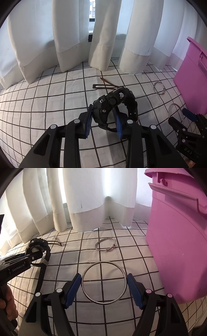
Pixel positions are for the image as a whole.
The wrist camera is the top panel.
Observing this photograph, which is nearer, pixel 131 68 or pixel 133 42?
pixel 133 42

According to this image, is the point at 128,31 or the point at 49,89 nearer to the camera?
the point at 128,31

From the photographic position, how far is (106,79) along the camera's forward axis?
0.643 feet

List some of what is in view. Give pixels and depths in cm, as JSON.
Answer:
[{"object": "black digital watch", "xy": [114, 101], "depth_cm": 9.6}, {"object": "brown hair clip", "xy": [103, 85], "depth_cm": 18.3}, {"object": "black-and-white checked cloth", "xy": [45, 103], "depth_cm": 14.0}]

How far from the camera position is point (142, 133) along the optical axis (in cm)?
6.1

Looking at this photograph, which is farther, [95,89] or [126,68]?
[126,68]

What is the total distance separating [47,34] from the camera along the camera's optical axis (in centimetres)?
14.0

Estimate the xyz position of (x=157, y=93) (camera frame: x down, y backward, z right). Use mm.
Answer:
(18, -178, 148)

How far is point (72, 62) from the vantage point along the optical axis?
0.20m

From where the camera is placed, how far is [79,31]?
15.3 cm

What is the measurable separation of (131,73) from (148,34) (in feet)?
0.38

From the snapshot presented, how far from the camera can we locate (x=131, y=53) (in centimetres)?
16.6

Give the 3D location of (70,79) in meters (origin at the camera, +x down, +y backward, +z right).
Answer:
(-0.017, -0.187, -0.083)

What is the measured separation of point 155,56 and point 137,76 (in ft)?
0.42

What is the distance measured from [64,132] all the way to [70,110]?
0.258ft

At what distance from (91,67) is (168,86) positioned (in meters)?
0.26

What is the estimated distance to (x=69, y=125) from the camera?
6.9 centimetres

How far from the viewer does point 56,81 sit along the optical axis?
18.1 cm
